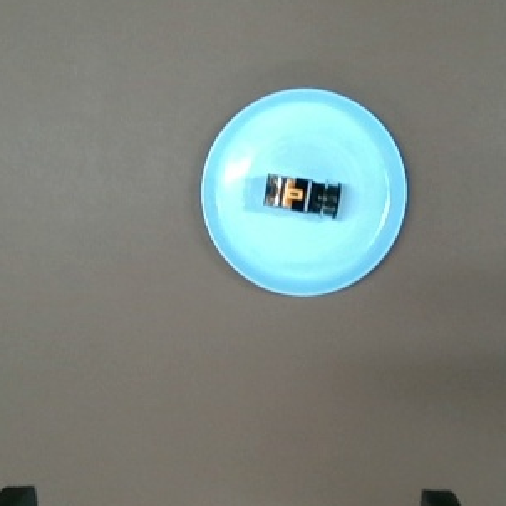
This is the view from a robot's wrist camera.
Q1. Using the camera axes x forward, y right, z up, what are the x, y, z coordinates of the orange switch in m?
A1. [0.572, 0.027, 0.073]

